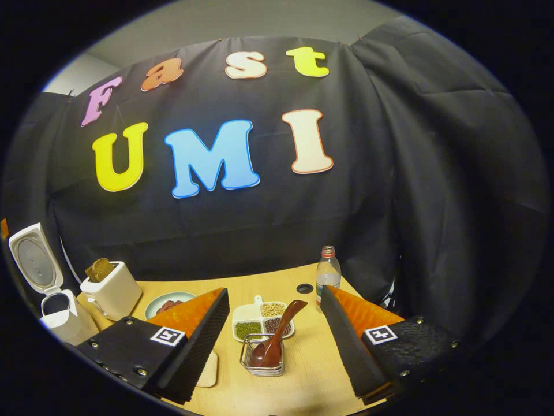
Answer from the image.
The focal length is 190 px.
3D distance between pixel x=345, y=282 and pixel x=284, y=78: 99 centimeters
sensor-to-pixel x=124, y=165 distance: 57 centimeters
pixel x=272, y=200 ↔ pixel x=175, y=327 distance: 66 centimeters
